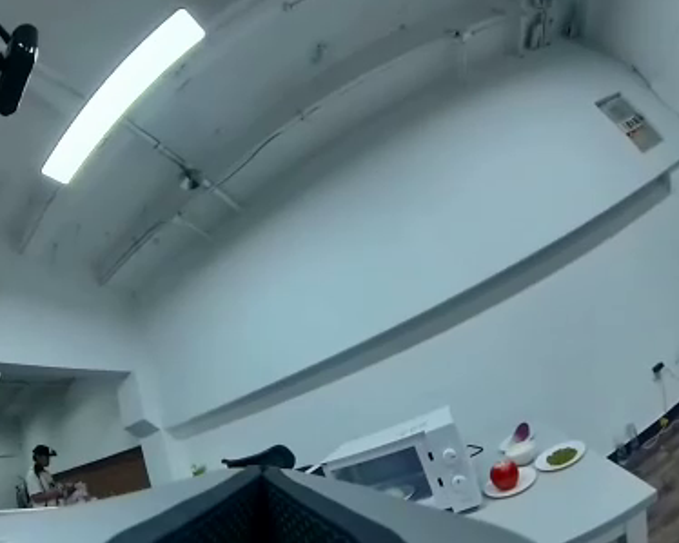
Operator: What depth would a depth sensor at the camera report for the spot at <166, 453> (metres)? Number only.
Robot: 1.80
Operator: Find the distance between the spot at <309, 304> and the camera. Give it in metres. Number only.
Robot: 1.95
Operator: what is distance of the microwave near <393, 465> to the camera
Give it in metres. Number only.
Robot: 0.84
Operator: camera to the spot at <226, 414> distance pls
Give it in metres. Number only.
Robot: 1.98
